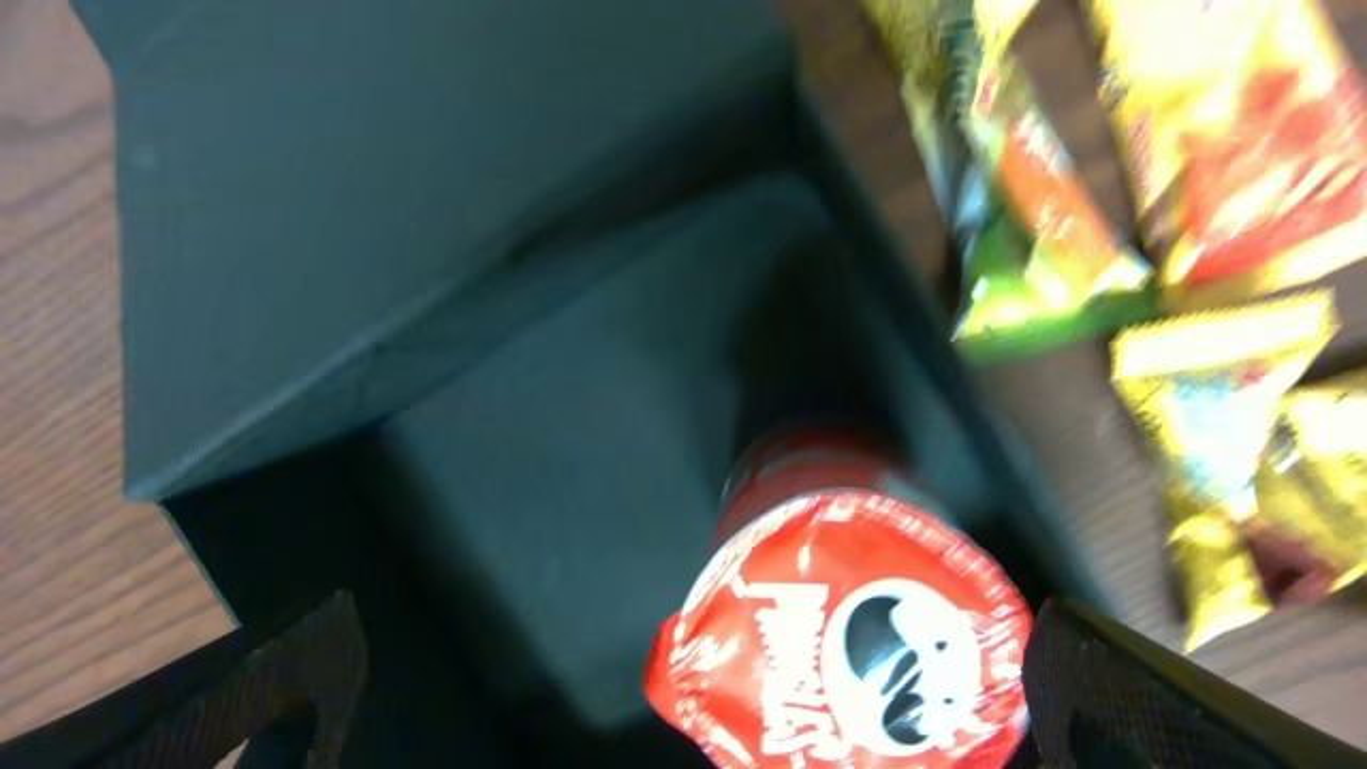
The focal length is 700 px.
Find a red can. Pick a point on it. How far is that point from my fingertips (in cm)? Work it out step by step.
Where the fingertips would meet: at (682, 630), depth ≈ 9.5 cm
Red can: at (838, 652), depth ≈ 13.7 cm
Forward = object depth - fingertip depth = 13.7 - 9.5 = 4.2 cm
Right of the fingertips ≈ 3.0 cm
Down from the fingertips ≈ 1.9 cm
Total distance = √(forward² + right² + down²) = √(4.2² + 3.0² + 1.9²) = 5.5 cm
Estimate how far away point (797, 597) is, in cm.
13.8
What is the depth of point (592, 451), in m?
0.245
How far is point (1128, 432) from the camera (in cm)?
21.8
